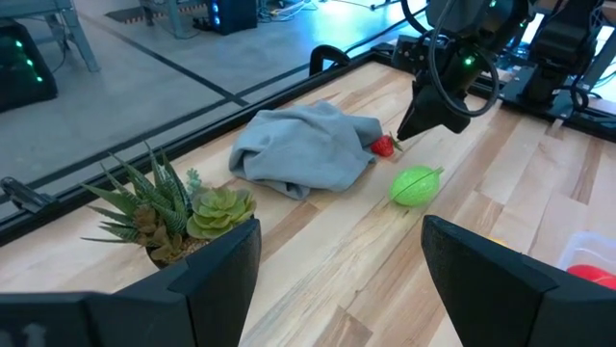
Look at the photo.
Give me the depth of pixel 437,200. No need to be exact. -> Roughly 43 centimeters from the viewpoint.
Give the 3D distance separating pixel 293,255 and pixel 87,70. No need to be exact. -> I get 308 centimeters.
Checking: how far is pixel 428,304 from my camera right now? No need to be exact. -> It's 32 centimeters away.
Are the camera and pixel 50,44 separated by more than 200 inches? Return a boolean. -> false
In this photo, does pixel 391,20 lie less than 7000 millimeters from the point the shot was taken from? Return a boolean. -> true
